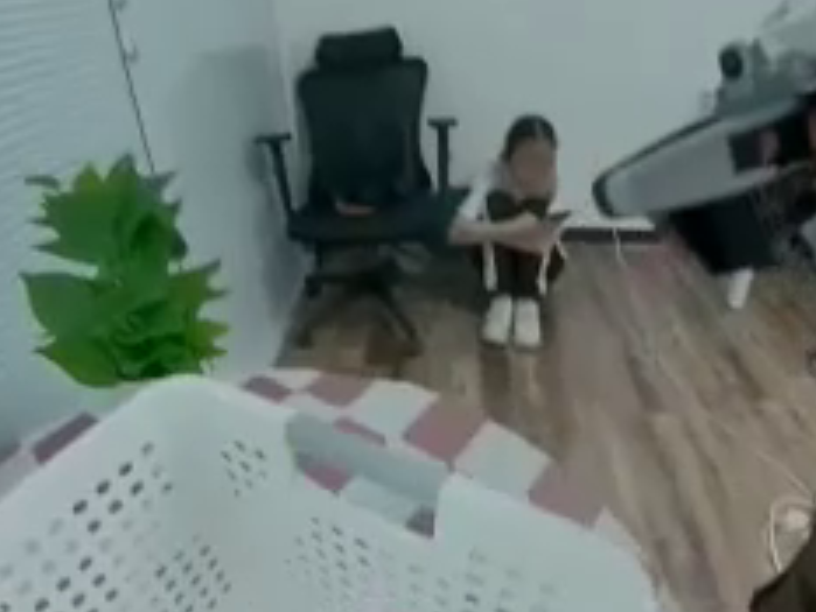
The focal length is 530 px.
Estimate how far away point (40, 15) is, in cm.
69.5
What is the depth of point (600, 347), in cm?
180.7
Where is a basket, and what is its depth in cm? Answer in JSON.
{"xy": [201, 519], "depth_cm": 33.0}
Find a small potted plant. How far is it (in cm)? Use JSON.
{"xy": [124, 319], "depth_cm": 46.8}
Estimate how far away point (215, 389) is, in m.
0.27
